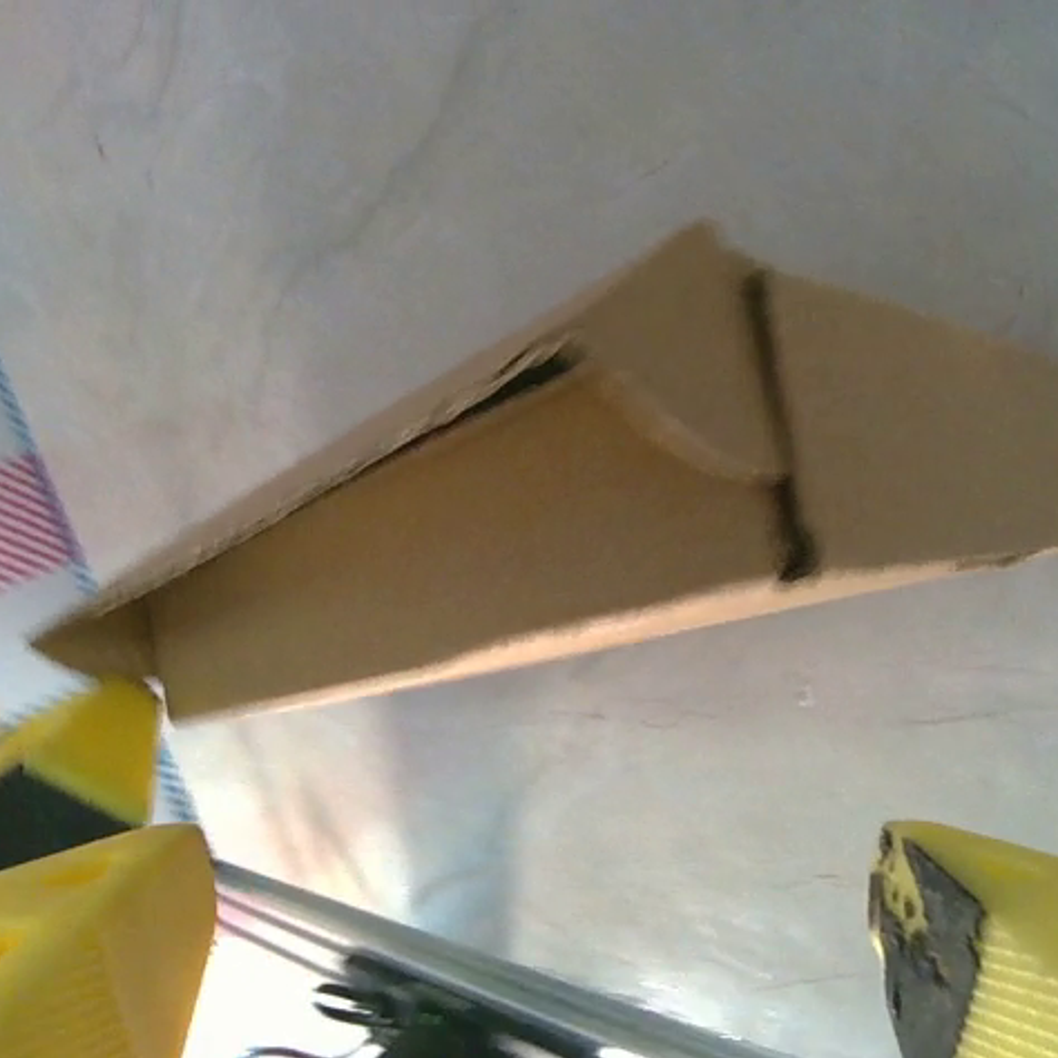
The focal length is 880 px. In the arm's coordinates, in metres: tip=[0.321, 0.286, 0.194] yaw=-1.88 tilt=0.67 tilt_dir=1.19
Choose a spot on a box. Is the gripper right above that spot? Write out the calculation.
Box: pixel (726, 436)
Going straight down, the gripper lands at: (978, 447)
Offset right in the image ≈ -0.002 m
Offset up in the image ≈ 0.038 m
Image right, in the arm's axes = (cos(yaw), sin(yaw)) = (cos(-1.88), sin(-1.88)) = (-0.304, -0.953)
Image up, in the arm's axes = (-sin(yaw), cos(yaw)) = (0.953, -0.304)
Move = offset right × image right + offset up × image up = -0.002 × (-0.304, -0.953) + 0.038 × (0.953, -0.304) = (0.037, -0.010) m
Goal = tip + move = (0.321, 0.286) + (0.037, -0.010) = (0.358, 0.276) m
Length of the move = √(0.037² + (-0.010)²) = 0.038 m
Lined up (within 0.02 m)? 0.038 ≥ 0.02, so no
